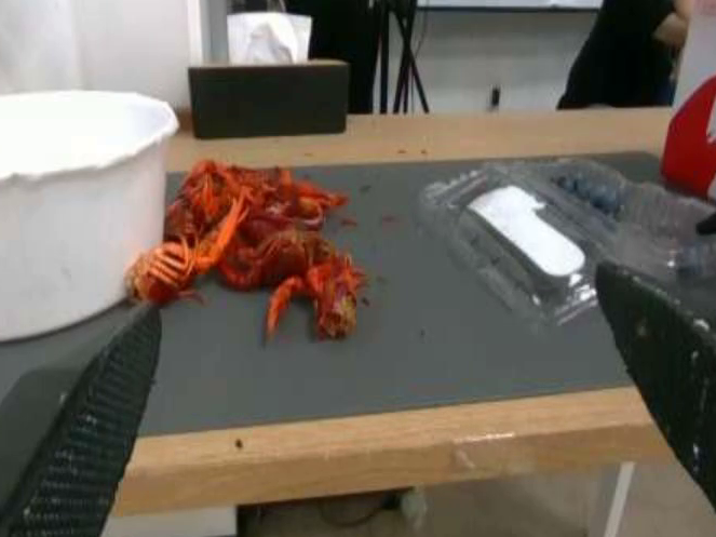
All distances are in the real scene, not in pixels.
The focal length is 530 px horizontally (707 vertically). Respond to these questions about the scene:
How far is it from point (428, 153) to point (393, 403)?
0.45 m

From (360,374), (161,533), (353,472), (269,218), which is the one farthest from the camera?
(161,533)

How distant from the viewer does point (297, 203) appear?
0.50m

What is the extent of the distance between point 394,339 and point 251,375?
97mm

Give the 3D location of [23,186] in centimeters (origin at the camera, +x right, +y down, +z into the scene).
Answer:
(-19.5, -3.6, 29.4)

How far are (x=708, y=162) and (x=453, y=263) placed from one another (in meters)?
0.34

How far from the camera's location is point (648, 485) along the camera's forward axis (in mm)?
1411

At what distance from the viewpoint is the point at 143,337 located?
108 millimetres

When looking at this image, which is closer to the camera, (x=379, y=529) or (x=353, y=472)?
(x=353, y=472)

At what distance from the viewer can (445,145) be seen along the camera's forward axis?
75.0cm

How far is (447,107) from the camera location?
3173mm

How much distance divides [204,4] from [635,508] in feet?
4.33

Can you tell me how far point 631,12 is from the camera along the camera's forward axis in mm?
1833

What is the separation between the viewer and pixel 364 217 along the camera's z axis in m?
0.52

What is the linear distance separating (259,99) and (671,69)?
1.73 meters

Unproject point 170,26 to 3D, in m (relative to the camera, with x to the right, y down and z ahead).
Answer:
(-0.282, -0.272, 0.766)

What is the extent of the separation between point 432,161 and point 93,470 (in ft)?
2.04

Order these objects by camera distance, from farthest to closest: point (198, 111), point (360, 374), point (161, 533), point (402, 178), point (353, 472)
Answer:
point (161, 533) → point (198, 111) → point (402, 178) → point (360, 374) → point (353, 472)

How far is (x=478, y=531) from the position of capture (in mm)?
1267

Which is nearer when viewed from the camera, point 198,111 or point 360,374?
point 360,374

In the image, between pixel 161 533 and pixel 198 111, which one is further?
pixel 161 533

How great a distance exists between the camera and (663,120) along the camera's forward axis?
909 millimetres

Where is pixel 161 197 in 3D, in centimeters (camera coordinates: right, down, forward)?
(-14.9, -4.0, 38.9)
